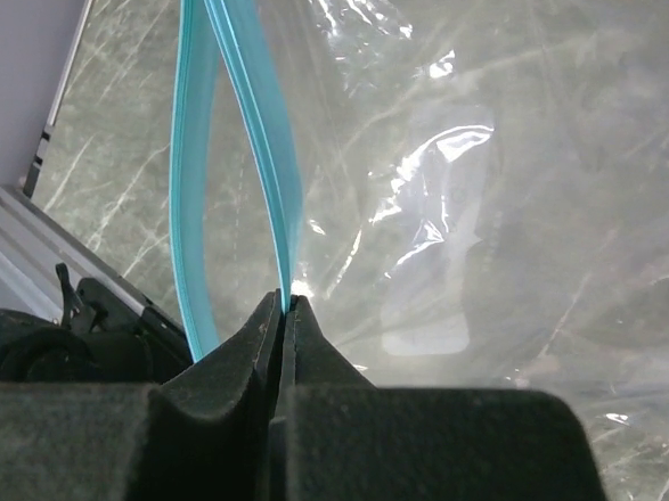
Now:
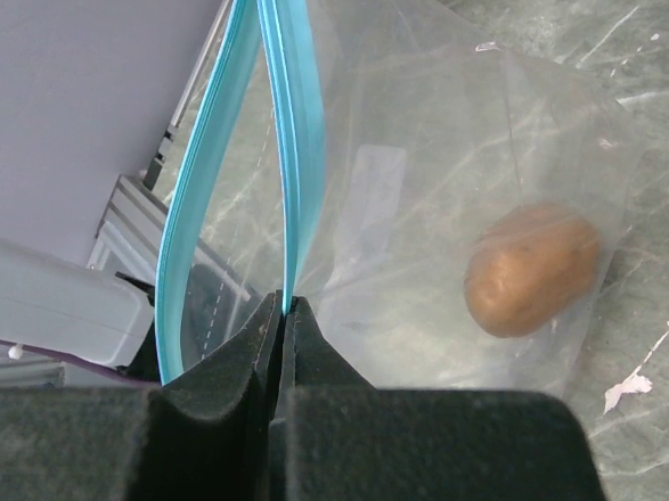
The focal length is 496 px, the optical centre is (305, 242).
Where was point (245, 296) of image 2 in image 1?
[139, 309]
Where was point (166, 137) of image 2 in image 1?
[44, 138]
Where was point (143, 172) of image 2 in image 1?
[22, 179]
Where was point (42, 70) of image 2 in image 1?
out of view
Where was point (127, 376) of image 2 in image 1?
out of view
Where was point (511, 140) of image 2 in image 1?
[398, 112]
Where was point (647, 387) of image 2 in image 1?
[556, 366]
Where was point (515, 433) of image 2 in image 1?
on the gripper
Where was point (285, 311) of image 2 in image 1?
on the gripper
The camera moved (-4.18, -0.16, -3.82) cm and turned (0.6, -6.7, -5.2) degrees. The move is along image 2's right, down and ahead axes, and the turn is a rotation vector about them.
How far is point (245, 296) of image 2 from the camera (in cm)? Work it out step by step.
Match in image 1: (139, 309)
Lens distortion: small
With the camera's turn undone = (139, 309) rotated by (-0.6, 6.7, 5.2) degrees = (196, 300)
Disparity in x = 196 - 245 = -49 px
Pixels from centre = 196 - 305 = -109 px
Depth = (focal length * move right - pixels from centre * move ahead) / disparity = (496 * (-4.18) - (-109) * (-3.82)) / (-49) = (-2073.28 - 416.38) / (-49) = -2489.66 / (-49) = 50.8 cm
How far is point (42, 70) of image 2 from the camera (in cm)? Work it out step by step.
Match in image 1: out of view, so can't triangulate
Estimated depth ~ 51.8 cm
